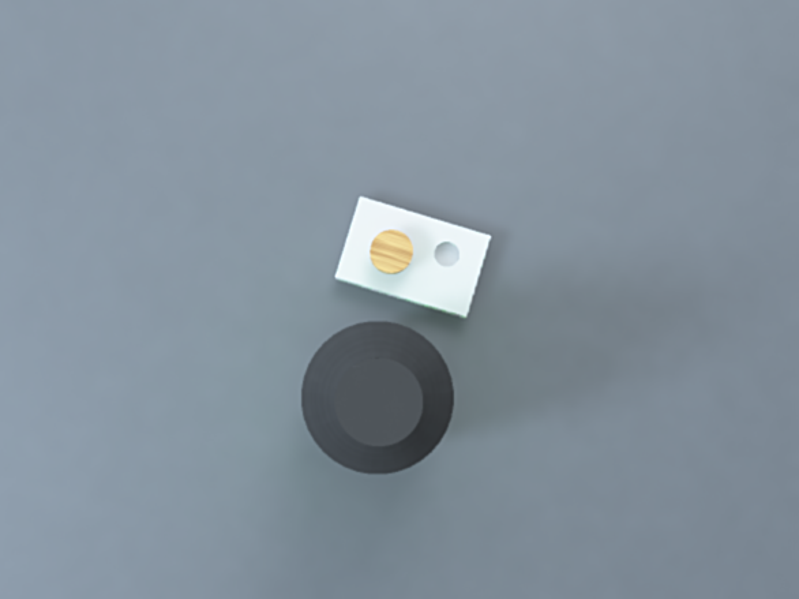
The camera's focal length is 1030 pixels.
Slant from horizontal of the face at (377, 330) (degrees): 58°
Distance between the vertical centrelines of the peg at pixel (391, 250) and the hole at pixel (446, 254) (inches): 1in
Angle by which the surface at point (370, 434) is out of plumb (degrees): 90°
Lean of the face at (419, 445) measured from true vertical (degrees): 32°
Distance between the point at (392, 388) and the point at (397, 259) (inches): 5in
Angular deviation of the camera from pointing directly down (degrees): 4°
